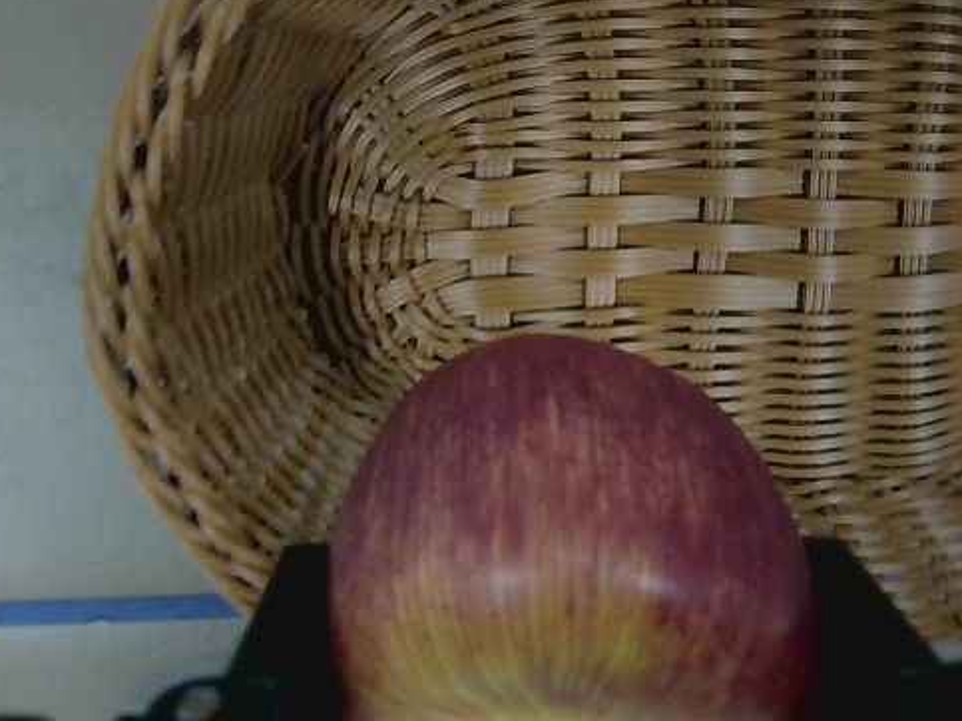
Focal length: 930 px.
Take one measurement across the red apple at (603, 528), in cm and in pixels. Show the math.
Actual span ~ 6.7 cm
Edge pixels: (337, 528), (795, 528)
Span in the image = 795 - 337 = 458 px
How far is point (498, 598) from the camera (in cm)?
11.8
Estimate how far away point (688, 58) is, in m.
0.264
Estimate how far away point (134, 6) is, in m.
0.259
